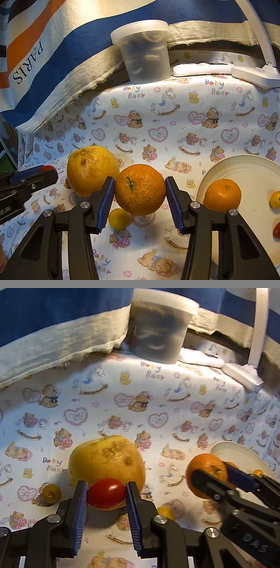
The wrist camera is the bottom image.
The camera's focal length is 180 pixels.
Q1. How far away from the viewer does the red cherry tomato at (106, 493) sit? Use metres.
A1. 0.106 metres.

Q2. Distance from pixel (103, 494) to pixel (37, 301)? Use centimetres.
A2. 18.5 centimetres.

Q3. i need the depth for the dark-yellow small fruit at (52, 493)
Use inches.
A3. 6.8 inches.

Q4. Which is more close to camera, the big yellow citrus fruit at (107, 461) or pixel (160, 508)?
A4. The big yellow citrus fruit at (107, 461).

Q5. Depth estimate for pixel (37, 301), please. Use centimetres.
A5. 11.6 centimetres.

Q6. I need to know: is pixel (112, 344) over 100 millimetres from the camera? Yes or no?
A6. Yes.

